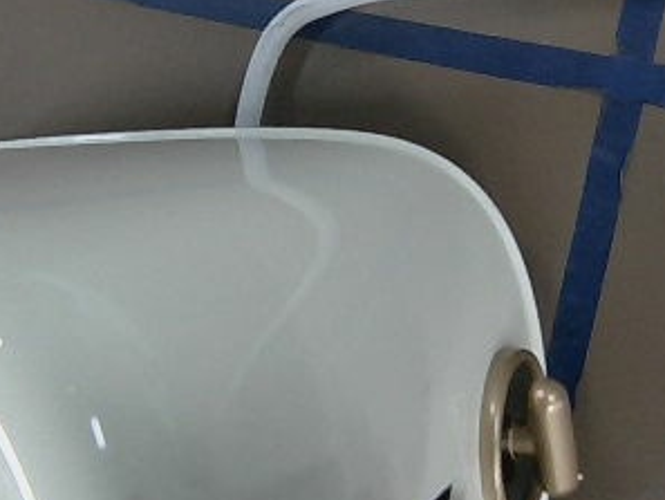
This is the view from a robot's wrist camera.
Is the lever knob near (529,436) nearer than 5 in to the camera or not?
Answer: no
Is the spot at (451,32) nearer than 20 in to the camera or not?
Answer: yes
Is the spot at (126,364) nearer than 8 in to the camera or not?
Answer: yes
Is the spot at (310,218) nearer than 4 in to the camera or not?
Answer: no
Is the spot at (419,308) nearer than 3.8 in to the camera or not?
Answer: no
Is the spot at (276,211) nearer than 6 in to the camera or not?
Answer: no
